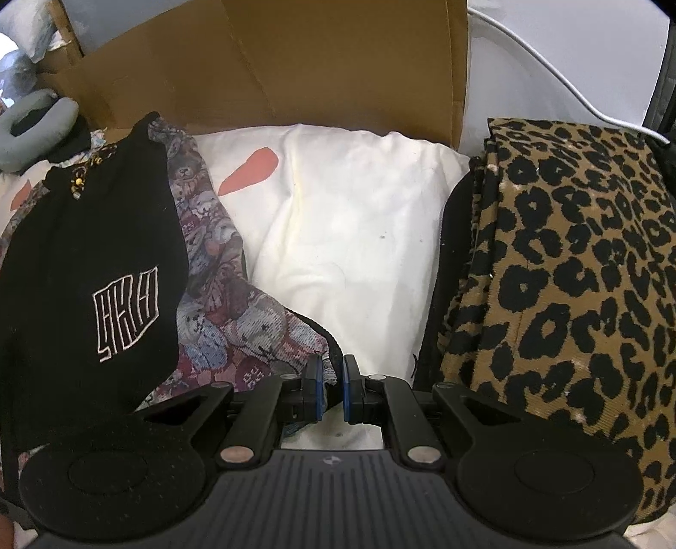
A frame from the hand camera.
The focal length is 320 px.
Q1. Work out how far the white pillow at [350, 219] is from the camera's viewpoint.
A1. Approximately 25.2 cm.

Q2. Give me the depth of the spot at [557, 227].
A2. Approximately 13.7 cm.

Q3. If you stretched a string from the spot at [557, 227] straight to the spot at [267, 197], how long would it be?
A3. Approximately 23.8 cm.

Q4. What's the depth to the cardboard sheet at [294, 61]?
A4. Approximately 28.8 cm.

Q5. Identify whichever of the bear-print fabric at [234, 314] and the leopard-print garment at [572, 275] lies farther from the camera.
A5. The bear-print fabric.

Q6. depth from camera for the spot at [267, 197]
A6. Approximately 28.6 cm.

